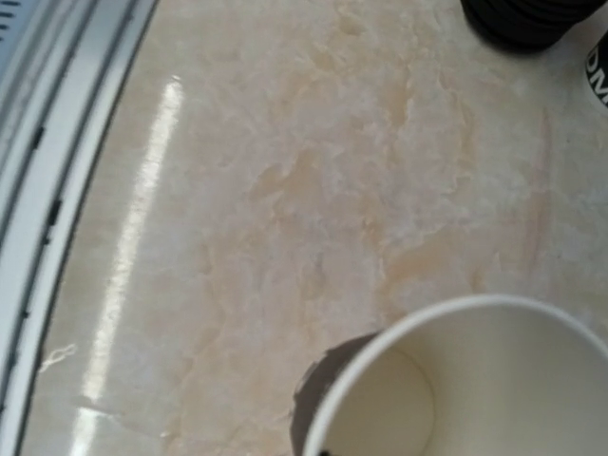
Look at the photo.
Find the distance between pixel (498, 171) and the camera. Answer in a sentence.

Pixel (498, 171) appears at a camera distance of 0.317 m.

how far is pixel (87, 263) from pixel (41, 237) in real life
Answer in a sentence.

The distance separating pixel (41, 237) and pixel (87, 263) is roughly 0.037 m.

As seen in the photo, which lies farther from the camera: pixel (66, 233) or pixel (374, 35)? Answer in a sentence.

Given pixel (66, 233) and pixel (374, 35), the farther one from the lens is pixel (374, 35).

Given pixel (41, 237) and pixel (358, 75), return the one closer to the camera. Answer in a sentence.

In the comparison between pixel (41, 237) and pixel (358, 75), the closer to the camera is pixel (41, 237).

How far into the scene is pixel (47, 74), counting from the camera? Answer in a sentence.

From where the picture was taken, pixel (47, 74) is about 0.304 m away.

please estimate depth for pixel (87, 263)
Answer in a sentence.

In camera coordinates, pixel (87, 263) has a depth of 0.279 m.

